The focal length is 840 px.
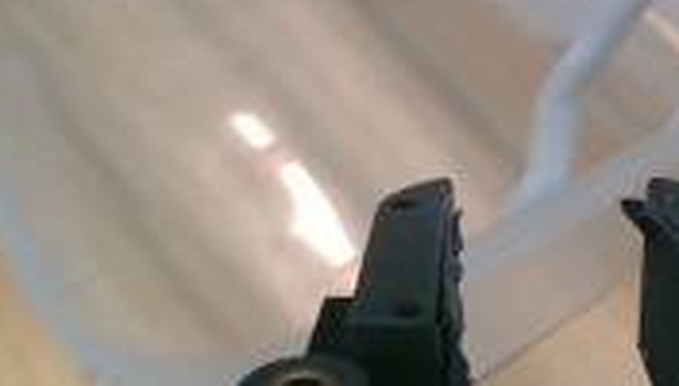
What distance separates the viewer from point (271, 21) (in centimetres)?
34.4

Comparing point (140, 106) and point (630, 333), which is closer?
point (630, 333)

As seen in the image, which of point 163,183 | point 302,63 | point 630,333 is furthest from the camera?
point 302,63

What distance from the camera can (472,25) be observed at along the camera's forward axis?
349 millimetres

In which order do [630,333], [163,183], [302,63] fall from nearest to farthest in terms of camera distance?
1. [630,333]
2. [163,183]
3. [302,63]

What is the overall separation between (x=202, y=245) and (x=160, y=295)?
0.021m

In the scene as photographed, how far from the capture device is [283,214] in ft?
0.950

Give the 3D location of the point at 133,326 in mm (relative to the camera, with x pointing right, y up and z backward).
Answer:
(-60, -40, -264)

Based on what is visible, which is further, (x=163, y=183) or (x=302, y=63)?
(x=302, y=63)

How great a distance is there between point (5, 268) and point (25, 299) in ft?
0.047

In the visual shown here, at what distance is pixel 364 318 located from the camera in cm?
7.6

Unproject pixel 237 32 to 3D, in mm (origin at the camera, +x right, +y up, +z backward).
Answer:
(-39, 63, -339)

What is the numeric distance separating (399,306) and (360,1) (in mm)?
291

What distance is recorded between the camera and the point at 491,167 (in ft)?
1.001

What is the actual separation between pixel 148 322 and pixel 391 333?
0.201m

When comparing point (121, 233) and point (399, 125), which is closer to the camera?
point (121, 233)

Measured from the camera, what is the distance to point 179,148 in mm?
304

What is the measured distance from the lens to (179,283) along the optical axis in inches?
10.73

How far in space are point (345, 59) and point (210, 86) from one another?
0.052m

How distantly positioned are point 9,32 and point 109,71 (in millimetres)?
41

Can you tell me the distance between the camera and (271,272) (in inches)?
10.87

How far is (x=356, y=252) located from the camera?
28.2 cm

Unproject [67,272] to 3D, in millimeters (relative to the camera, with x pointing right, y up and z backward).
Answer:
(-81, -24, -273)
